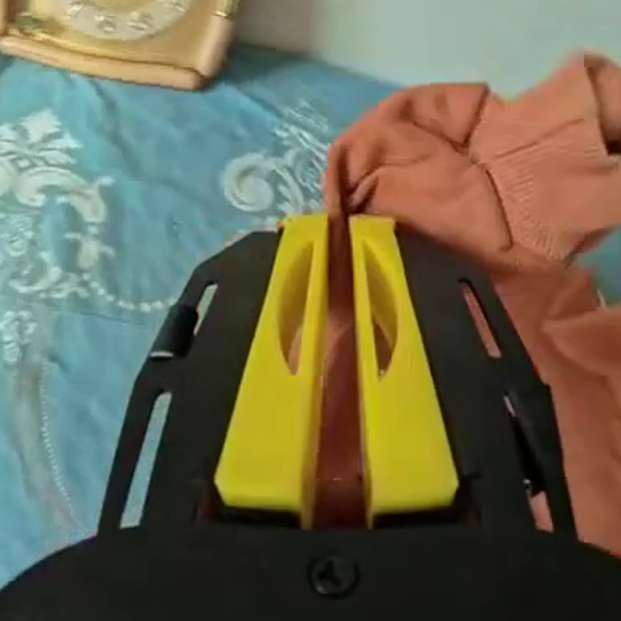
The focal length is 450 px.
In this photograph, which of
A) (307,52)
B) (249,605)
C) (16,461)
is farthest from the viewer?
(307,52)

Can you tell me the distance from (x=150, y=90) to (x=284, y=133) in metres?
0.210

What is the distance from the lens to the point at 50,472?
1.115 ft

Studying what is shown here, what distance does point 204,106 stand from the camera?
590 millimetres

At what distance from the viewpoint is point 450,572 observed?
0.052 metres

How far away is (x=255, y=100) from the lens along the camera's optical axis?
623mm

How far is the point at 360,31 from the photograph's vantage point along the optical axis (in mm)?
672

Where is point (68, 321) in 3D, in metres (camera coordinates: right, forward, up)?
(-0.235, 0.404, -0.017)

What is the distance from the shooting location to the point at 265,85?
0.644 m

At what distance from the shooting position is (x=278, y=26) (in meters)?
0.665

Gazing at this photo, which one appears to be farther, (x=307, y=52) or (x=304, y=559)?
(x=307, y=52)

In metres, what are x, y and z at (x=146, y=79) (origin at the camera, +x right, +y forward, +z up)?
(-0.243, 0.569, 0.326)

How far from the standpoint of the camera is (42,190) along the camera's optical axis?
1.497 ft

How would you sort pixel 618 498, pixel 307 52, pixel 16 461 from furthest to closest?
pixel 307 52, pixel 618 498, pixel 16 461

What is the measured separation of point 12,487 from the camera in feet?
1.059

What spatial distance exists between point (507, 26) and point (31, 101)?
79.0 cm

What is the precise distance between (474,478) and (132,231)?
473 mm

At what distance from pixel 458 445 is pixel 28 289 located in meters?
0.454

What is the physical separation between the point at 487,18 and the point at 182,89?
0.537 meters

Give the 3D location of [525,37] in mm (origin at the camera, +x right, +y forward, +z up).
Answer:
(396, 659, 487)

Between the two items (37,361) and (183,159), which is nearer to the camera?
(37,361)

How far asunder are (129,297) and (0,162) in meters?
0.250

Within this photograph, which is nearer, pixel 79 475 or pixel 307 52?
pixel 79 475
